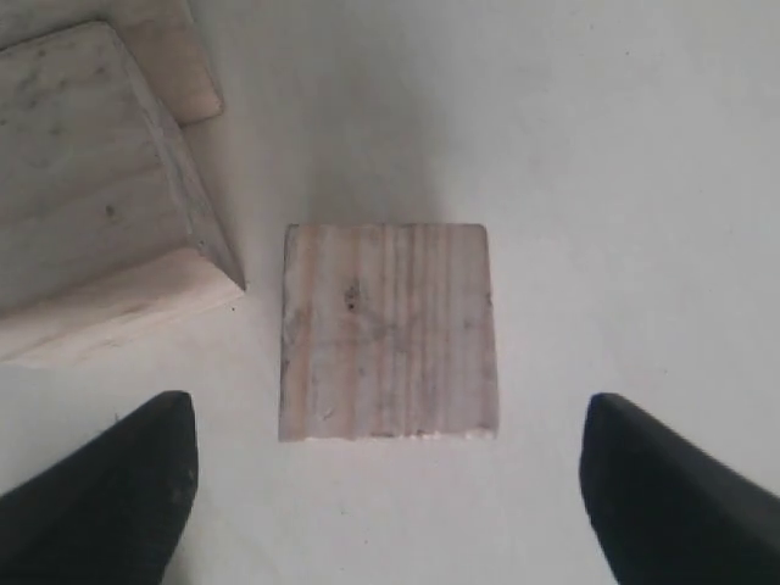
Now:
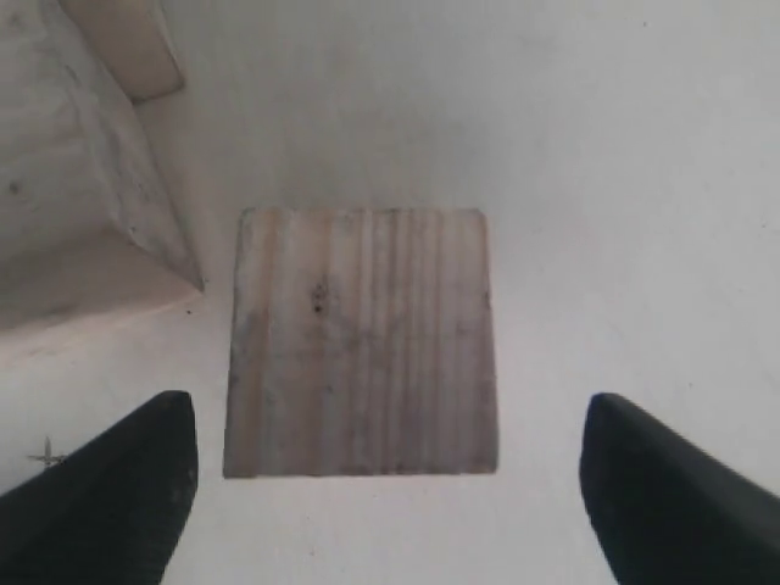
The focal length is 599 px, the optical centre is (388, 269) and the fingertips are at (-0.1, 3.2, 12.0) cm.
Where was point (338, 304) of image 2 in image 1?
[367, 302]
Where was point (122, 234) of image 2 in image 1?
[195, 248]
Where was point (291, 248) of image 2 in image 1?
[328, 256]
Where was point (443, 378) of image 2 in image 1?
[453, 362]
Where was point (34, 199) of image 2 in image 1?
[125, 219]
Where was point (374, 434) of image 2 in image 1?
[398, 407]
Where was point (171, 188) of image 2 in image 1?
[215, 202]
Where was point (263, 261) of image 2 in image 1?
[306, 267]
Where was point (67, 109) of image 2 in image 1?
[148, 145]
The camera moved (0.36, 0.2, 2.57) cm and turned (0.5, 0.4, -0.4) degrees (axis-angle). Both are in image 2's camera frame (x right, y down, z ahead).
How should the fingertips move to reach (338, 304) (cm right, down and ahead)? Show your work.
Match in image 1: (367, 302)
Lens distortion: small
Without the rotation = (367, 302) rotated by (-0.5, -0.4, 0.4) degrees = (363, 307)
Parallax in x = 363 - 338 = 25 px
Pixels from centre = 363 - 388 = -25 px
Depth = (focal length * move right - pixels from centre * move ahead) / parallax = (599 * 0.36 - (-25) * 2.57) / 25 = (215.64 - (-64.25)) / 25 = 279.89 / 25 = 11.2 cm
Right of the camera = (x - centre x) * depth / focal length = (338 - 388) * 11.2 / 599 = -0.9 cm
Down from the camera = (y - centre y) * depth / focal length = (304 - 269) * 11.2 / 599 = 0.7 cm
Offset = (right, down, depth) - fingertips = (-0.9, 0.7, 11.2) - (-0.1, 3.2, 12.0) = (-0.8, -2.5, -0.8) cm
Would closing now pinch that exact spot? no
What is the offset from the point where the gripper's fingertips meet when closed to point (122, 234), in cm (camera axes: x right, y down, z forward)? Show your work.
Match in image 1: (195, 248)
Lens distortion: small
Without the rotation = (195, 248) rotated by (-0.5, -0.4, 0.4) degrees = (191, 252)
Parallax in x = 191 - 122 = 69 px
Pixels from centre = 191 - 388 = -197 px
Depth = (focal length * move right - pixels from centre * move ahead) / parallax = (599 * 0.36 - (-197) * 2.57) / 69 = (215.64 - (-506.29)) / 69 = 721.93 / 69 = 10.5 cm
Right of the camera = (x - centre x) * depth / focal length = (122 - 388) * 10.5 / 599 = -4.7 cm
Down from the camera = (y - centre y) * depth / focal length = (234 - 269) * 10.5 / 599 = -0.6 cm
Offset = (right, down, depth) - fingertips = (-4.7, -0.6, 10.5) - (-0.1, 3.2, 12.0) = (-4.6, -3.8, -1.5) cm
Would closing now pinch that exact spot? no
